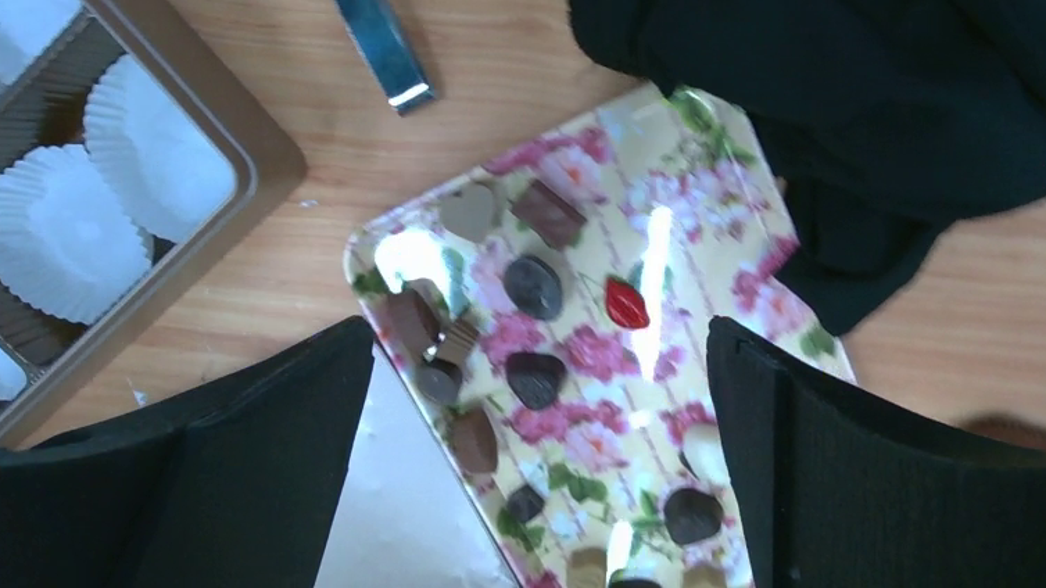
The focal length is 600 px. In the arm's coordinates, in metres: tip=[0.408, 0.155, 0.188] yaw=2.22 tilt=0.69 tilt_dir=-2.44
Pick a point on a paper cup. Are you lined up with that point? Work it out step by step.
Paper cup: pixel (67, 251)
Spot straight below the gripper: (563, 240)
Error right in the image ≈ -0.270 m
Error up in the image ≈ -0.012 m
Image right, in the arm's axes = (cos(yaw), sin(yaw)) = (cos(2.22), sin(2.22)) = (-0.605, 0.797)
Image up, in the arm's axes = (-sin(yaw), cos(yaw)) = (-0.797, -0.605)
Move = error right × image right + error up × image up = -0.270 × (-0.605, 0.797) + (-0.012) × (-0.797, -0.605) = (0.173, -0.208) m
Goal = tip + move = (0.408, 0.155) + (0.173, -0.208) = (0.581, -0.053) m
Distance to move = √(0.173² + (-0.208)²) = 0.271 m
Lined up (within 0.02 m)? 0.271 ≥ 0.02, so no
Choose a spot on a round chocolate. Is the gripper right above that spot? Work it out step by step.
Round chocolate: pixel (532, 283)
Spot straight below the gripper: (563, 240)
Error right in the image ≈ -0.016 m
Error up in the image ≈ -0.022 m
Image right, in the arm's axes = (cos(yaw), sin(yaw)) = (cos(2.22), sin(2.22)) = (-0.605, 0.797)
Image up, in the arm's axes = (-sin(yaw), cos(yaw)) = (-0.797, -0.605)
Move = error right × image right + error up × image up = -0.016 × (-0.605, 0.797) + (-0.022) × (-0.797, -0.605) = (0.027, 0.001) m
Goal = tip + move = (0.408, 0.155) + (0.027, 0.001) = (0.435, 0.156) m
Distance to move = √(0.027² + 0.001²) = 0.027 m
Lined up (within 0.02 m)? 0.027 ≥ 0.02, so no
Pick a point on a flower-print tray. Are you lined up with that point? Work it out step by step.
Flower-print tray: pixel (655, 165)
Spot straight below the gripper: (563, 240)
Error right in the image ≈ 0.046 m
Error up in the image ≈ 0.036 m
Image right, in the arm's axes = (cos(yaw), sin(yaw)) = (cos(2.22), sin(2.22)) = (-0.605, 0.797)
Image up, in the arm's axes = (-sin(yaw), cos(yaw)) = (-0.797, -0.605)
Move = error right × image right + error up × image up = 0.046 × (-0.605, 0.797) + 0.036 × (-0.797, -0.605) = (-0.057, 0.015) m
Goal = tip + move = (0.408, 0.155) + (-0.057, 0.015) = (0.351, 0.170) m
Distance to move = √((-0.057)² + 0.015²) = 0.059 m
Lined up (within 0.02 m)? 0.059 ≥ 0.02, so no
